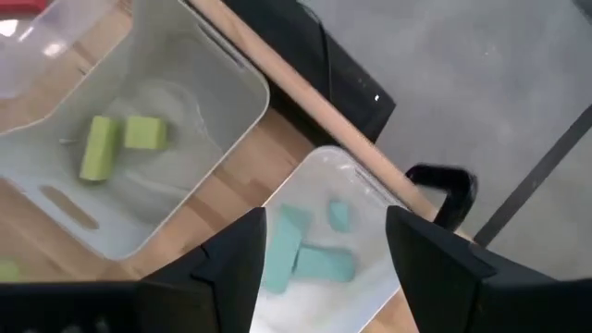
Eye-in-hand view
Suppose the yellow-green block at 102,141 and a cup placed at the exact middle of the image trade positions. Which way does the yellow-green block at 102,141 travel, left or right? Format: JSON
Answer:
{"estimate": "right"}
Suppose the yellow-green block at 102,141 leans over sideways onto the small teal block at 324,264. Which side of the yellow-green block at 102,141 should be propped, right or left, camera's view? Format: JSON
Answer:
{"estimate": "right"}
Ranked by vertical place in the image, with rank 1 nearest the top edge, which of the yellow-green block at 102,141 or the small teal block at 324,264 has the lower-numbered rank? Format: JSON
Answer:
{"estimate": "the yellow-green block"}
